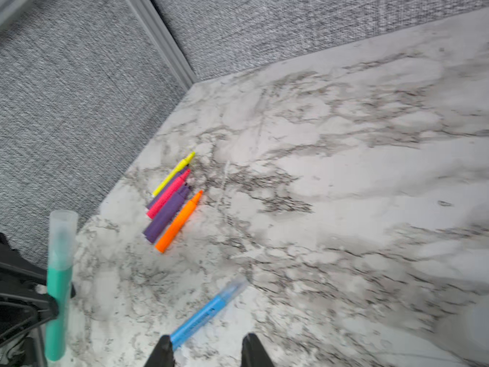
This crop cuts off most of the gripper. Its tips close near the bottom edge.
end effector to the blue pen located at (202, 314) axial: 5.4in
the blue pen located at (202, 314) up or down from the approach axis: down
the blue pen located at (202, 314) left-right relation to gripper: left
